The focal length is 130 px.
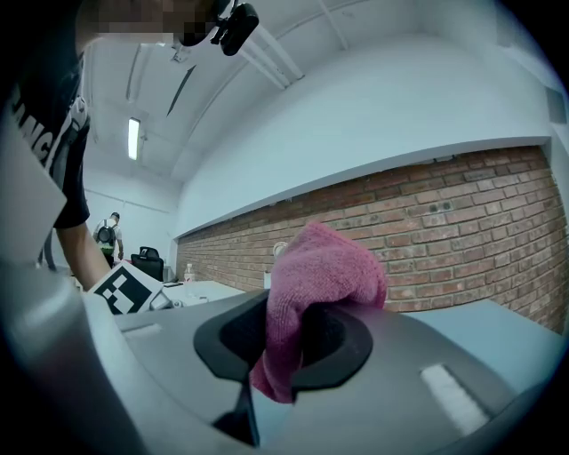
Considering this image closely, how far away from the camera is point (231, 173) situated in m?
1.30

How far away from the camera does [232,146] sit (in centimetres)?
151.8

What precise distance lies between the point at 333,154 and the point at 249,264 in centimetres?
98.0

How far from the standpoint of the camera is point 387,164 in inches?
19.91

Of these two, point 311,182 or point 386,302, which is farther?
point 311,182

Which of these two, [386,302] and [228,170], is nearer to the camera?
[386,302]

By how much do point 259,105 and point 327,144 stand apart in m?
1.50

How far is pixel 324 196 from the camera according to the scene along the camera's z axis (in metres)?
0.77

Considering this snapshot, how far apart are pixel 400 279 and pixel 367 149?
23.72 inches

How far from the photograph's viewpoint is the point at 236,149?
1.39m

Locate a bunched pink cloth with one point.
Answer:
(318, 289)

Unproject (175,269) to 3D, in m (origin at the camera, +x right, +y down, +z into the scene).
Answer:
(-3.021, 1.243, 2.903)

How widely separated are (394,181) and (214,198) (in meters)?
1.65

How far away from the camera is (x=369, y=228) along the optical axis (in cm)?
58.2

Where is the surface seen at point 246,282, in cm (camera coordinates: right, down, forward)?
(-33.3, 47.9, 102.3)

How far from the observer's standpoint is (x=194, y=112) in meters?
1.61

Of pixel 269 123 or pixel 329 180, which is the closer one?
pixel 329 180

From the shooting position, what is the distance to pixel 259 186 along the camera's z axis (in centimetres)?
95.2
